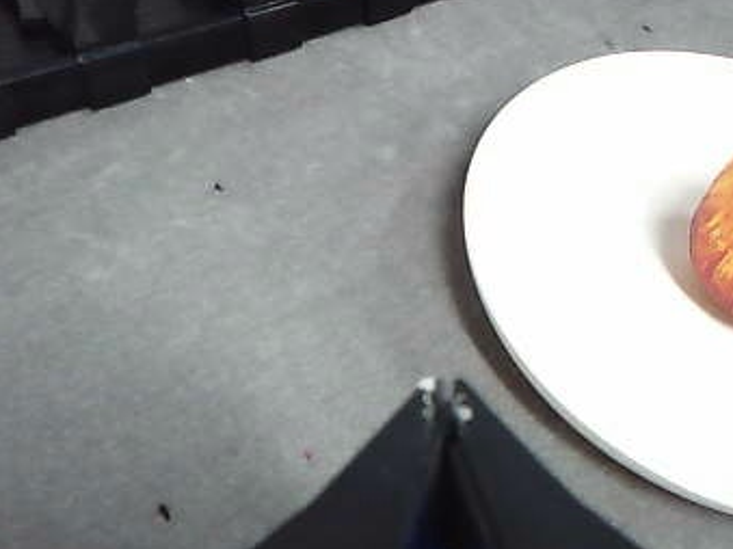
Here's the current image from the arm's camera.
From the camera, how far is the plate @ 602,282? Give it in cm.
Approx. 34 centimetres
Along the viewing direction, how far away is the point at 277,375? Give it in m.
Approx. 0.32 metres
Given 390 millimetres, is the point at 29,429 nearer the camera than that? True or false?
True
